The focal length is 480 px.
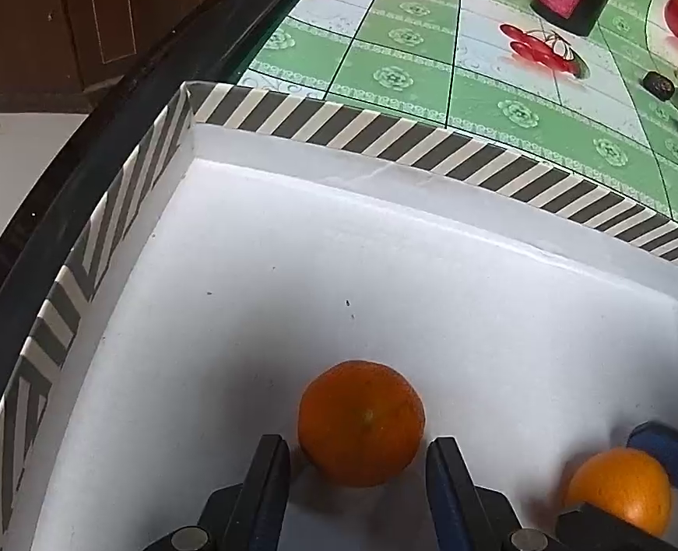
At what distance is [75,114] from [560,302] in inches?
58.82

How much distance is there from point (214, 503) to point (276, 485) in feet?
0.048

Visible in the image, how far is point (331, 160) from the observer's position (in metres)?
0.170

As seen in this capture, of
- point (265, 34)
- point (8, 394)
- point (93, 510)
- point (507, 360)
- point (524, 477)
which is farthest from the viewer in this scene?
point (265, 34)

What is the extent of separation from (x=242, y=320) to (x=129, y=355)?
37 mm

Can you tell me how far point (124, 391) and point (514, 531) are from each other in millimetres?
109

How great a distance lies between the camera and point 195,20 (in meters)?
0.244

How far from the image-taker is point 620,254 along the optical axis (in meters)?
0.170

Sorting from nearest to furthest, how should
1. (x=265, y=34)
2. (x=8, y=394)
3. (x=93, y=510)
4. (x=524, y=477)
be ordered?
(x=8, y=394), (x=93, y=510), (x=524, y=477), (x=265, y=34)

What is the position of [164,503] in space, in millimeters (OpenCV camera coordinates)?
(-48, 59, 112)

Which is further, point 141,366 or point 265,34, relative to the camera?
point 265,34

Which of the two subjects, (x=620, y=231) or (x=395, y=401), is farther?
(x=620, y=231)

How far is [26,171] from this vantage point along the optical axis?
1.117 metres

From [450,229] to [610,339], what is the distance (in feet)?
0.249

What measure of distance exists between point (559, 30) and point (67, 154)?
35.9cm

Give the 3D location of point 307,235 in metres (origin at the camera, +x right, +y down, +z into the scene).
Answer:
(-0.011, -0.014, 0.167)

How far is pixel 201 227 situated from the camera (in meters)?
0.162

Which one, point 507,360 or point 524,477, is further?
point 507,360

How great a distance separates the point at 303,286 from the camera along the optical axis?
0.155 meters

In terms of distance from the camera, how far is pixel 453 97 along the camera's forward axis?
0.234m

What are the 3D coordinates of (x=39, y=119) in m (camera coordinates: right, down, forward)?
(-0.926, -0.515, 1.232)

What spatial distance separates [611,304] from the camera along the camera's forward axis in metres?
0.172

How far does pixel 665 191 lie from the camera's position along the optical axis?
0.230m
